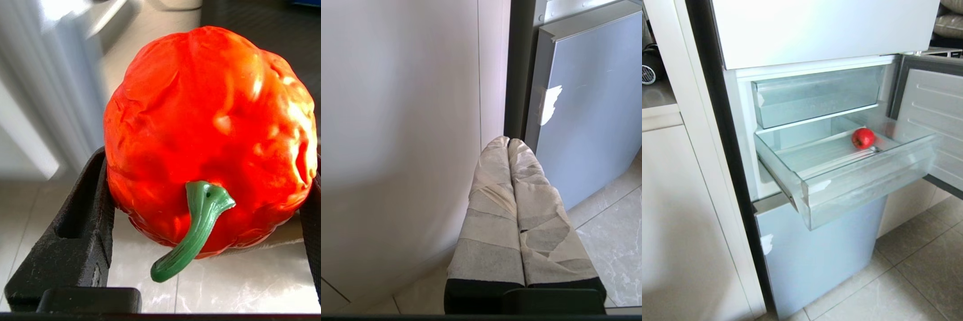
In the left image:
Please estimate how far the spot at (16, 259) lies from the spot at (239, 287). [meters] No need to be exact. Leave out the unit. 0.83
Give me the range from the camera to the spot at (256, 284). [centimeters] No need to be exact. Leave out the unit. 105
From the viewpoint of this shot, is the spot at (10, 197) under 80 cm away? No
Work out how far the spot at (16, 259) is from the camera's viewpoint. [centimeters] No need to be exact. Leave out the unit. 114
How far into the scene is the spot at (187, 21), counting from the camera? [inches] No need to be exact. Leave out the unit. 20
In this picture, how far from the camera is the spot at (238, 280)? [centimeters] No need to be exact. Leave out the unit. 105
